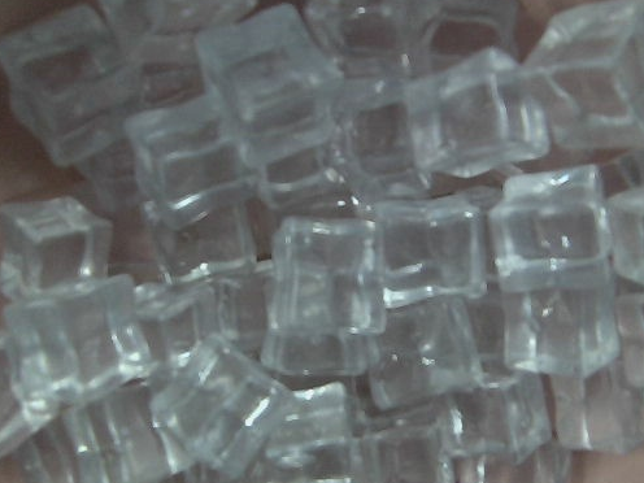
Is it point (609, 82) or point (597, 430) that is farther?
point (597, 430)

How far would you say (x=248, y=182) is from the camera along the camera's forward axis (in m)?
0.14

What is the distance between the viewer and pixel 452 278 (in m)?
0.14

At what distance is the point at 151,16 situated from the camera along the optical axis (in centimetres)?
12.1

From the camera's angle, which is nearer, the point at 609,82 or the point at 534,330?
the point at 609,82

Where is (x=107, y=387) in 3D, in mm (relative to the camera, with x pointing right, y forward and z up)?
(-51, 144, -35)

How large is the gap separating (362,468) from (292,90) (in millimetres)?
96

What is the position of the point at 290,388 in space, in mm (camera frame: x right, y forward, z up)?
(-8, 149, -37)

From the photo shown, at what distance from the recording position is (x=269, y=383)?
14.5 cm

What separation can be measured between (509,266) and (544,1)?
57 mm

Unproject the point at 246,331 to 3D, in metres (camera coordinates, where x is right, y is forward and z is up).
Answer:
(-0.019, 0.152, -0.023)

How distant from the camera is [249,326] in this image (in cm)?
15.1

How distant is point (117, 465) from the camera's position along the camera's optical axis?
0.489 feet

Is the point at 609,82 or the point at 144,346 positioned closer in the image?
the point at 609,82

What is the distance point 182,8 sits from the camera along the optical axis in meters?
0.12

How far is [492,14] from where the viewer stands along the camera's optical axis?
0.424 ft

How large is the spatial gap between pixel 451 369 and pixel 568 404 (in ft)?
0.11

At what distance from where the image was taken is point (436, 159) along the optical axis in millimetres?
134

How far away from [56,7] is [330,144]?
6.2 cm

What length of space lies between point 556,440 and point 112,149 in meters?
0.13
